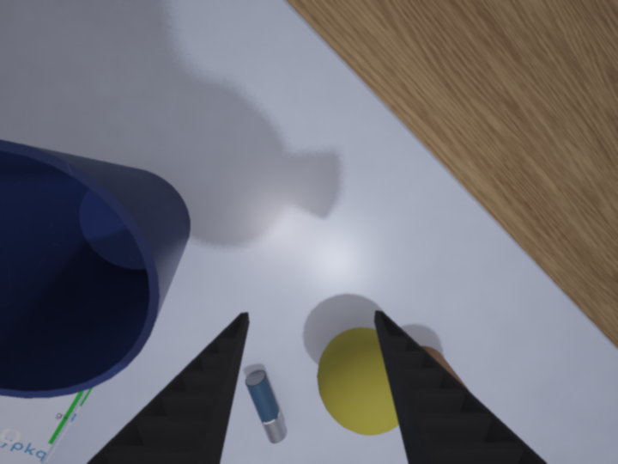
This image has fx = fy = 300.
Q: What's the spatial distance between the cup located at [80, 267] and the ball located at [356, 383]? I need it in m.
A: Looks like 0.154 meters.
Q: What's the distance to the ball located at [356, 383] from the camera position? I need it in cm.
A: The camera is 15.3 centimeters from the ball located at [356, 383].
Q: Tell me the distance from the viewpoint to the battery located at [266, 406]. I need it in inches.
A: It's about 7.7 inches away.
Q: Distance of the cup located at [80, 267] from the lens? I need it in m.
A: Depth: 0.157 meters.
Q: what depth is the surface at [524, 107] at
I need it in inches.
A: Estimated at 35.1 inches.
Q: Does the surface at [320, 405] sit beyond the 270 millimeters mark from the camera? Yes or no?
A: No.
